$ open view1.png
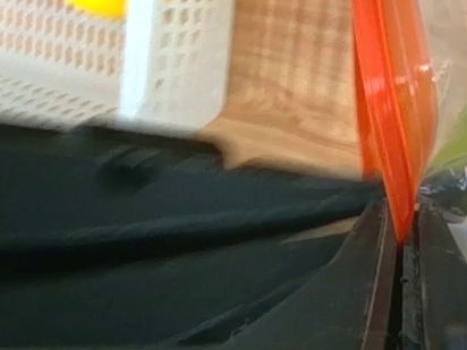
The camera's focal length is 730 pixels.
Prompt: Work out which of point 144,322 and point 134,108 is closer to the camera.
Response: Of point 144,322 and point 134,108, the one in front from the camera's view is point 144,322.

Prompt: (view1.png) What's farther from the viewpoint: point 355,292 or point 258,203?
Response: Between point 355,292 and point 258,203, the object deeper in the scene is point 258,203.

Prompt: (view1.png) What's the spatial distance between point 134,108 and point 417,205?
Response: The distance of point 134,108 from point 417,205 is about 19.0 centimeters.

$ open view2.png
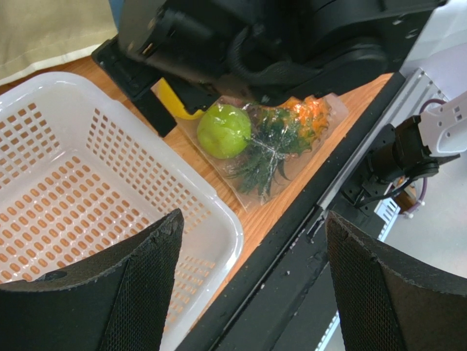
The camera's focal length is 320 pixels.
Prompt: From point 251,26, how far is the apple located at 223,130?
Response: Going straight from point 251,26 to the apple located at 223,130 covers 23.8 centimeters.

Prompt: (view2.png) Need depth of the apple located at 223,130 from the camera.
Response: From the lens, the apple located at 223,130 is about 40.8 centimeters away.

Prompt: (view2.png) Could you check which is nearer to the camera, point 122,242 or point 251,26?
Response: For point 122,242 versus point 251,26, closer to the camera is point 122,242.

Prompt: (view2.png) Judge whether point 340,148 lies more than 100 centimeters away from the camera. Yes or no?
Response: no

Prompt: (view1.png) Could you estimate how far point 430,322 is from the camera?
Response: The distance from the camera to point 430,322 is 8.4 centimeters.

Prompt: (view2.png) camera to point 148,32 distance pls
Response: Point 148,32 has a depth from the camera of 16.5 centimeters.

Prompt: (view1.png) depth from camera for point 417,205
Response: The distance between the lens and point 417,205 is 13.7 centimeters.

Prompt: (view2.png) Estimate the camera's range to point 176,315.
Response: Measured from the camera, point 176,315 is 30.5 centimeters away.

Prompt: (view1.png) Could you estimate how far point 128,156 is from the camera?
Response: From where the picture was taken, point 128,156 is about 15.2 centimeters away.

